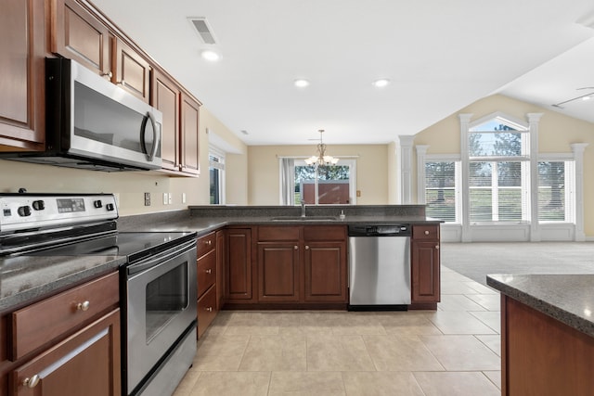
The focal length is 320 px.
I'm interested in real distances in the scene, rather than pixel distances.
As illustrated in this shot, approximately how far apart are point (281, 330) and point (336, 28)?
2437 mm

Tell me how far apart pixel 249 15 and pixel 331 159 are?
4.67 meters

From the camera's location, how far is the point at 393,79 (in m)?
3.54

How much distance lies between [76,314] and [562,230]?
31.9ft

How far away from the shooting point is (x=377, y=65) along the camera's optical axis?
3162 mm

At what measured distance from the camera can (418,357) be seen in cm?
216

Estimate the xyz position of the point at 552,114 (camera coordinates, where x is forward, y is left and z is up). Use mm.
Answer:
(7691, -6192, 2023)

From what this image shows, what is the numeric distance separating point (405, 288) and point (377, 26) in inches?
88.5

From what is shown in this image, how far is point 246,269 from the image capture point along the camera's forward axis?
9.81 feet

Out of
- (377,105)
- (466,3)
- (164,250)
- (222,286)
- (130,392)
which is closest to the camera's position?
(130,392)

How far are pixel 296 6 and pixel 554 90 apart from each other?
22.5ft

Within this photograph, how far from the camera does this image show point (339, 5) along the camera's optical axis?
2145 millimetres

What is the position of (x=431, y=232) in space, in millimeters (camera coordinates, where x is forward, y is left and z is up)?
(2951, -1246, -319)

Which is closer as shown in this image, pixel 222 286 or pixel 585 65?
pixel 222 286

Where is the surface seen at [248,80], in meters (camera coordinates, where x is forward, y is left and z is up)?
(3.54, 0.54, 1.31)

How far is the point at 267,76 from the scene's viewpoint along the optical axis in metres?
3.46

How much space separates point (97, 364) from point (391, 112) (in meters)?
4.90

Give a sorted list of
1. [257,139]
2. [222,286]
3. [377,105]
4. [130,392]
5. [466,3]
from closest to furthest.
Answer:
[130,392] → [466,3] → [222,286] → [377,105] → [257,139]

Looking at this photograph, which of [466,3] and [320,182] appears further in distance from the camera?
[320,182]

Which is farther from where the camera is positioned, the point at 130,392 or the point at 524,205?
the point at 524,205

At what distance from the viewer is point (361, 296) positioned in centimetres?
296

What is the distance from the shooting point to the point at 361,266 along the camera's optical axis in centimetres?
294

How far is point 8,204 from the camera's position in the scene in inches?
54.1
